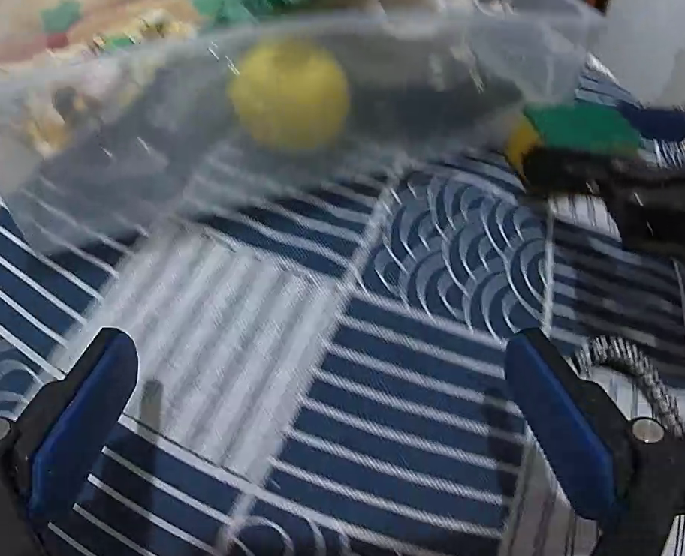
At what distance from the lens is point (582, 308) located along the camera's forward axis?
161mm

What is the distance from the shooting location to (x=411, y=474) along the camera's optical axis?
123mm

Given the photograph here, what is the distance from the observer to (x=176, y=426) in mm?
123

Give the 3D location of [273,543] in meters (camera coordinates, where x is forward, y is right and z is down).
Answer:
(0.108, -0.017, 0.072)

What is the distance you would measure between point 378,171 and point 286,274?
0.06 meters

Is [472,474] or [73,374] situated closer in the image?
[73,374]

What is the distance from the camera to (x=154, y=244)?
0.16 metres

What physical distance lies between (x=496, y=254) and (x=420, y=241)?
3.1 centimetres

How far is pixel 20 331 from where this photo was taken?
12.8cm

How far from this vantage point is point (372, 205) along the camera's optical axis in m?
0.18

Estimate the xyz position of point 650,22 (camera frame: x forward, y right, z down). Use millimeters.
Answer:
(898, 852, -644)

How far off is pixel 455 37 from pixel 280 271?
0.10 m

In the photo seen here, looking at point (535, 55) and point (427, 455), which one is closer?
point (427, 455)

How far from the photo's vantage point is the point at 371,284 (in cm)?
15.9

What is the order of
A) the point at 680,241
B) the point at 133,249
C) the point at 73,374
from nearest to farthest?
1. the point at 73,374
2. the point at 680,241
3. the point at 133,249

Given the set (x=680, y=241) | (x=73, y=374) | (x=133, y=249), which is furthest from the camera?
(x=133, y=249)

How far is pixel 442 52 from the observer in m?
0.14

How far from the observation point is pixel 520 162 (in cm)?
19.2

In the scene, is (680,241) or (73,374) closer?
(73,374)

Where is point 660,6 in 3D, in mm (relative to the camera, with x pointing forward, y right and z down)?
(847, 864, -669)

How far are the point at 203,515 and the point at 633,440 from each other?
104 millimetres

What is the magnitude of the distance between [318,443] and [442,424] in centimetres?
3.7

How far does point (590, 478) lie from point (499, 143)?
0.567ft
